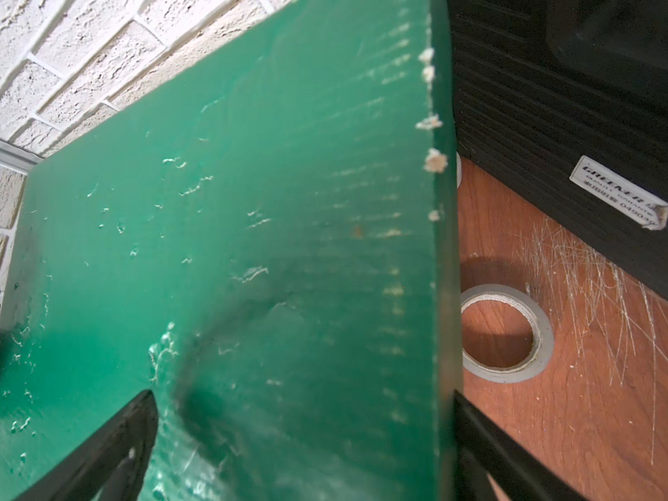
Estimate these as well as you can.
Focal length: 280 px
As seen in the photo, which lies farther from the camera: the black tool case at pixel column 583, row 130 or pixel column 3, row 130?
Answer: pixel column 3, row 130
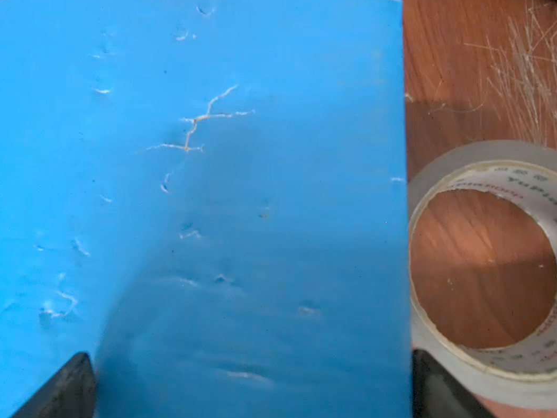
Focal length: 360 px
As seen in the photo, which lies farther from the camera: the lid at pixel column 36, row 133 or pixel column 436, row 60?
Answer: pixel column 436, row 60
